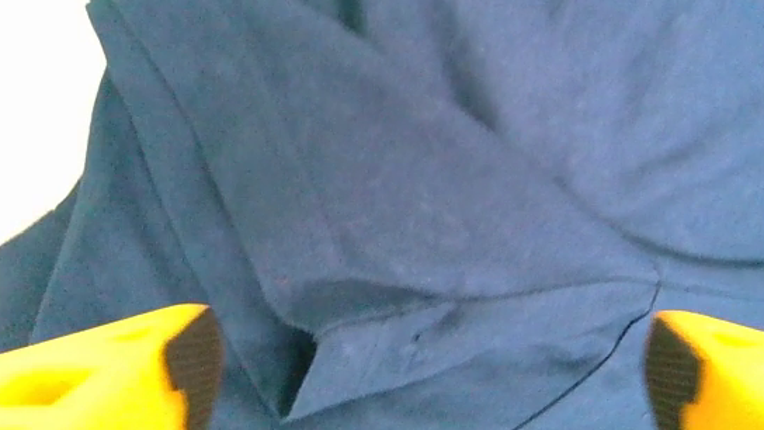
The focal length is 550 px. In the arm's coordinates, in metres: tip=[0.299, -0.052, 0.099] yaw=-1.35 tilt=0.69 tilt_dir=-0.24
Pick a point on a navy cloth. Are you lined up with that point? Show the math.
Navy cloth: at (485, 79)
Going straight down, the gripper lands at: (335, 279)
Gap right in the picture ≈ 0.053 m
Gap up in the picture ≈ 0.070 m
Picture right, in the arm's axes = (cos(yaw), sin(yaw)) = (cos(-1.35), sin(-1.35)) = (0.219, -0.976)
Picture up, in the arm's axes = (-sin(yaw), cos(yaw)) = (0.976, 0.219)
Move = gap right * picture right + gap up * picture up = 0.053 * (0.219, -0.976) + 0.070 * (0.976, 0.219) = (0.080, -0.036) m
New position = tip + move = (0.299, -0.052) + (0.080, -0.036) = (0.379, -0.088) m
Length of the move = sqrt(0.080^2 + (-0.036)^2) = 0.088 m
Lined up (within 0.02 m)? 0.088 >= 0.02, so no
